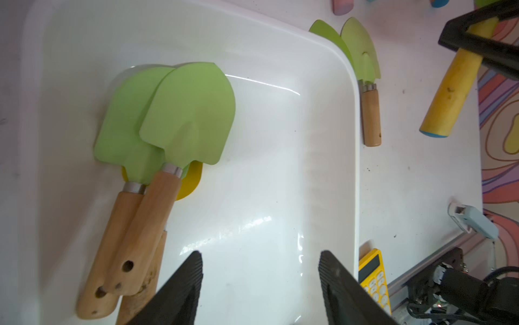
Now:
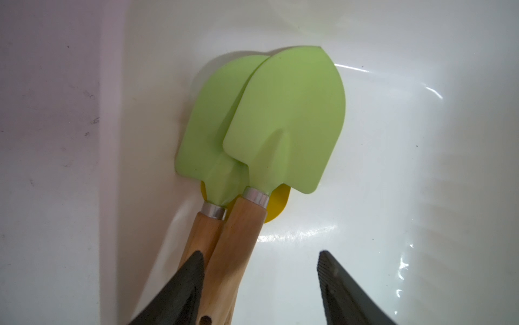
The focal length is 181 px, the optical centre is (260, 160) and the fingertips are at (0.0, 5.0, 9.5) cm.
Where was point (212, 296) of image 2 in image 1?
[133, 245]
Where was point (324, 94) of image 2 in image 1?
[217, 93]
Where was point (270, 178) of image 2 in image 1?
[183, 156]
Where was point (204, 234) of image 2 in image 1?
[126, 206]
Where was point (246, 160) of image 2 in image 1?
[162, 145]
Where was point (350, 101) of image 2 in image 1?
[239, 100]
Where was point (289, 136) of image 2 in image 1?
[196, 126]
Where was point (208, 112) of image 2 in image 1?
[124, 109]
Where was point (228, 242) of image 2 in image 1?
[146, 204]
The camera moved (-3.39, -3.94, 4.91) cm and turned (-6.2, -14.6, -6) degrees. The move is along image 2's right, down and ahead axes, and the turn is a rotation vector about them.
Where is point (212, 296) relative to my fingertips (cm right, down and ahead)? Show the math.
In image 1: (133, 245)
Lens distortion: small
With the camera's turn undone = (133, 245) rotated by (6.2, 14.6, 6) degrees = (190, 204)
Disparity in y = 204 − 296 = -92 px
Pixels from centre = 204 − 160 = 44 px
Depth = (focal length × move down − pixels from centre × move ahead) ÷ disparity = (181 × (-3.94) − 44 × 4.91) ÷ (-92) = (-713.14 − 216.04) ÷ (-92) = -929.18 ÷ (-92) = 10.1 cm
Right of the camera ≈ -2.7 cm
Down from the camera ≈ 7.1 cm
Offset = (right, down, depth) − fingertips = (-2.7, 7.1, 10.1) − (0.0, 5.0, 9.5) = (-2.7, 2.1, 0.6) cm
Would the fingertips close on that exact spot? no
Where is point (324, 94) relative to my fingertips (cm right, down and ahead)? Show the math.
In image 1: (217, 93)
Lens distortion: small
With the camera's turn undone = (217, 93) rotated by (6.2, 14.6, 6) degrees = (271, 70)
Disparity in x = 271 − 324 = -53 px
Pixels from centre = 271 − 260 = 11 px
Depth = (focal length × move right − pixels from centre × move ahead) ÷ disparity = (181 × (-3.39) − 11 × 4.91) ÷ (-53) = (-613.59 − 54.01) ÷ (-53) = -667.6 ÷ (-53) = 12.6 cm
Right of the camera ≈ 4.4 cm
Down from the camera ≈ -4.3 cm
Offset = (right, down, depth) − fingertips = (4.4, -4.3, 12.6) − (0.0, 5.0, 9.5) = (4.4, -9.3, 3.1) cm
Would the fingertips close on that exact spot? no
